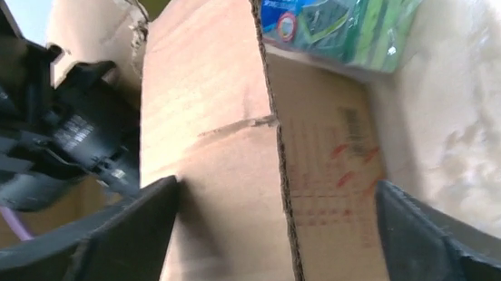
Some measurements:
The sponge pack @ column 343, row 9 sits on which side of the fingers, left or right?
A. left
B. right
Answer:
B
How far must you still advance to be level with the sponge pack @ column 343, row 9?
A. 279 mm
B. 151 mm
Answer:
B
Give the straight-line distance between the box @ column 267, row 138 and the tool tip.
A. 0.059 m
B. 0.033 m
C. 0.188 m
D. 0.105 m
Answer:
B
